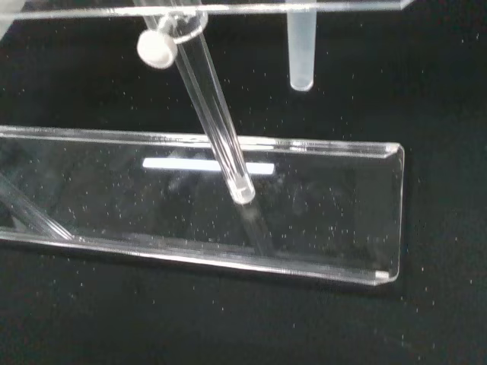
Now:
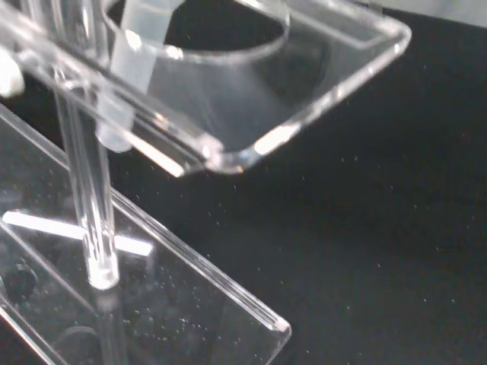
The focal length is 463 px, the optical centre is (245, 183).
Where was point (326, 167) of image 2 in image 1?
[446, 52]
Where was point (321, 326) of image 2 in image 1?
[465, 212]
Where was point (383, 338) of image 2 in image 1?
out of view
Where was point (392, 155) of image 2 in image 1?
out of view
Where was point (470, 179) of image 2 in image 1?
out of view
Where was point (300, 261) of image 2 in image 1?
[433, 155]
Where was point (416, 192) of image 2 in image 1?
out of view
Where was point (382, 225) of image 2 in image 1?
out of view
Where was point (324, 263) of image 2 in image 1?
[459, 152]
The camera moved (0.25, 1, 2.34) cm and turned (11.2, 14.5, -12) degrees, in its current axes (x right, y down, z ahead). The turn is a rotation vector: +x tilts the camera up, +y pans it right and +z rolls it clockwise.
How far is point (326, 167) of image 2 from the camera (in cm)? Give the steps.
In image 1: (446, 52)
Lens distortion: small
Corrected for the turn = (446, 52) rotated by (-11.2, -14.5, 12) degrees = (326, 180)
Parallax in y = 180 - 167 = 13 px
Pixels from centre = 180 - 183 = -3 px
Depth = (focal length * move down - pixels from centre * move ahead) / parallax = (463 * 1 - (-3) * 2.34) / 13 = (463 - (-7.02)) / 13 = 470.02 / 13 = 36.2 cm
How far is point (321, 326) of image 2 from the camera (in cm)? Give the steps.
In image 1: (465, 212)
Lens distortion: small
Corrected for the turn = (465, 212) rotated by (-11.2, -14.5, 12) degrees = (321, 331)
Parallax in y = 331 - 326 = 5 px, too small to triangulate
Estimated depth ≈ 26.5 cm
